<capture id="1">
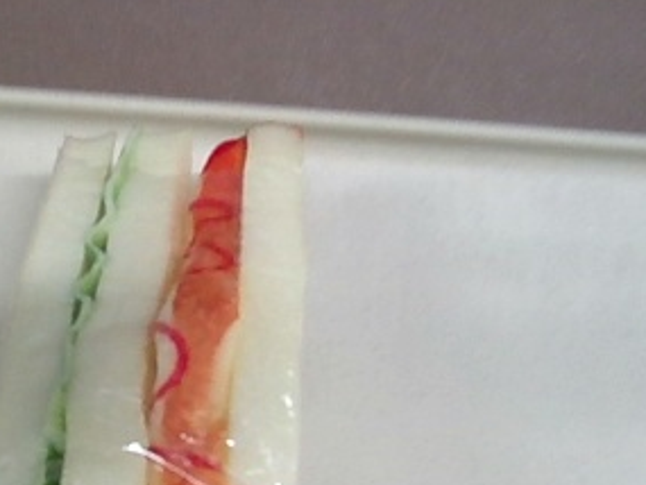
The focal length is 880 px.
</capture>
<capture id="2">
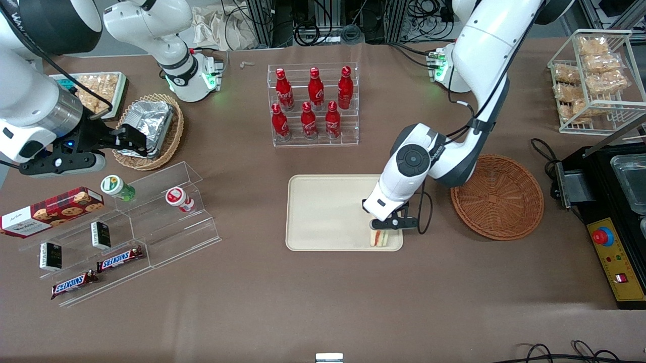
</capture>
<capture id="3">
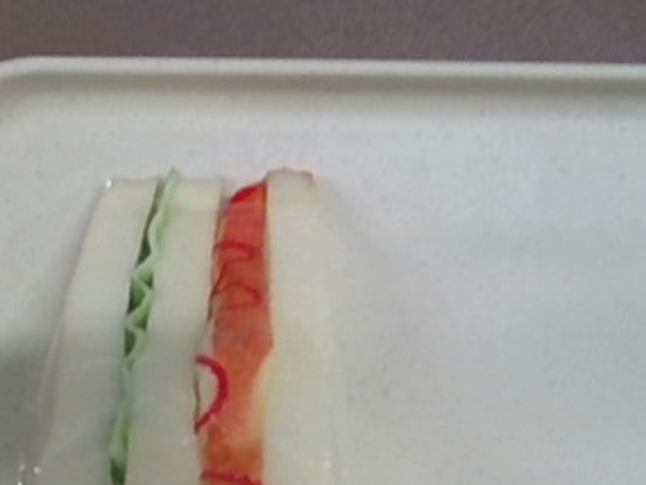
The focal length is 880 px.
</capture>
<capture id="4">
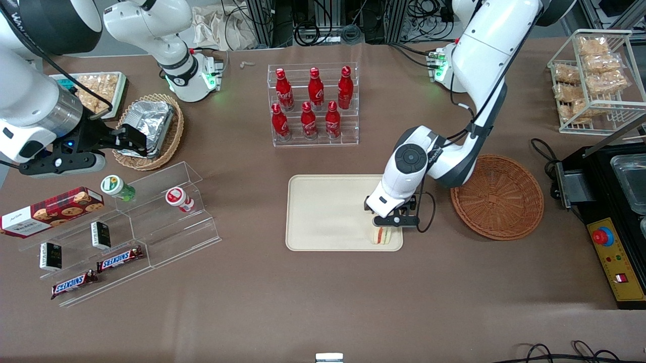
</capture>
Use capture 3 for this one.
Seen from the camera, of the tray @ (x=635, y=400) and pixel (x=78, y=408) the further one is the tray @ (x=635, y=400).
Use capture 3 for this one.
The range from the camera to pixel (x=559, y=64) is 22 cm.
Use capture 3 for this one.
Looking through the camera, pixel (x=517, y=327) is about 21 cm away.
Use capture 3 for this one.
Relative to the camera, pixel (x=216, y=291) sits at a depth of 17 cm.
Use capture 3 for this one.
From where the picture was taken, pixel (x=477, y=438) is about 21 cm away.
